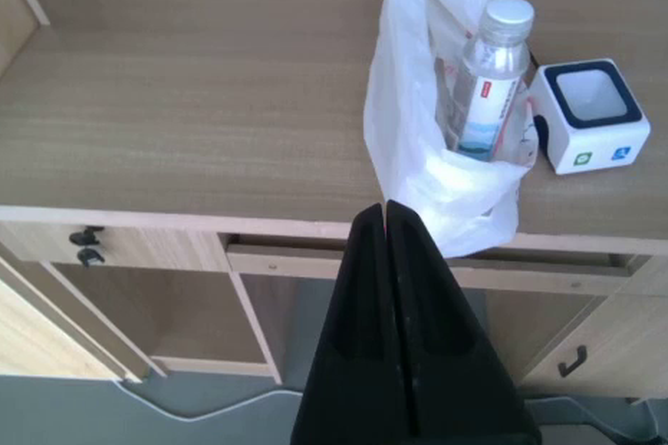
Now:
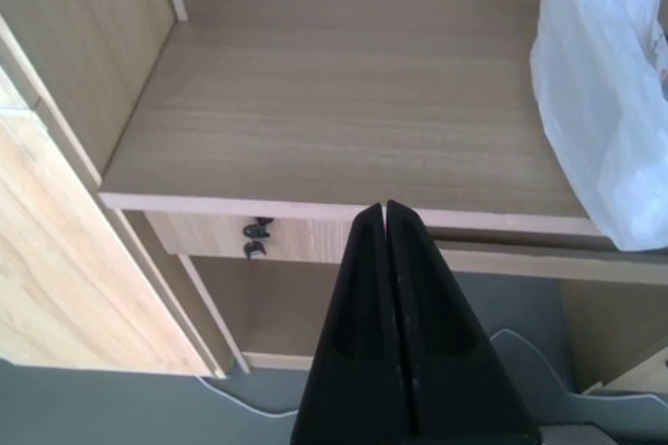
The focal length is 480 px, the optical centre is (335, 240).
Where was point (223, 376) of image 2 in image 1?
[137, 380]
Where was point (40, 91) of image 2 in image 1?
out of view
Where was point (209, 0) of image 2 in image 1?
[76, 6]
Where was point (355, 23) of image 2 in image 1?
[217, 28]
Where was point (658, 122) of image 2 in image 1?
[418, 130]
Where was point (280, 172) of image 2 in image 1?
[100, 180]
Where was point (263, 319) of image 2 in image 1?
[175, 323]
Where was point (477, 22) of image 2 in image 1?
[342, 25]
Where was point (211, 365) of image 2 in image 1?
[119, 369]
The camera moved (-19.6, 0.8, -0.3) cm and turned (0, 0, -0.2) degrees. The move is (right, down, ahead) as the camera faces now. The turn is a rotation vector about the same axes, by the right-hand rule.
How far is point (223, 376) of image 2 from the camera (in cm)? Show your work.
In image 1: (137, 380)
Lens distortion: small
With the camera's turn undone = (137, 380) rotated by (0, 0, 0.2) degrees = (137, 379)
Disparity in x = 137 - 223 = -86 px
Pixels from centre = 137 - 335 = -198 px
Depth = (focal length * move right - pixels from centre * move ahead) / disparity = (480 * (-19.6) - (-198) * (-0.3)) / (-86) = (-9408 - 59.4) / (-86) = -9467.4 / (-86) = 110.1 cm
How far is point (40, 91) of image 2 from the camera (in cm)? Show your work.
In image 1: out of view, so can't triangulate
Estimated depth ≈ 42.5 cm
